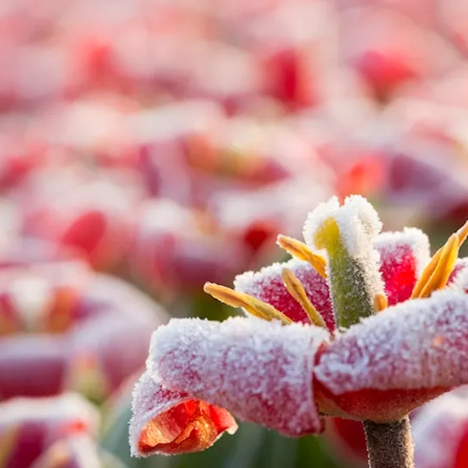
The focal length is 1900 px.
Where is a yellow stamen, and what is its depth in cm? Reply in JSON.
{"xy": [245, 302], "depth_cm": 29.5}
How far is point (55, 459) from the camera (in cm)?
41.5
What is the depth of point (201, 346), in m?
0.27
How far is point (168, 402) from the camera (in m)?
0.28
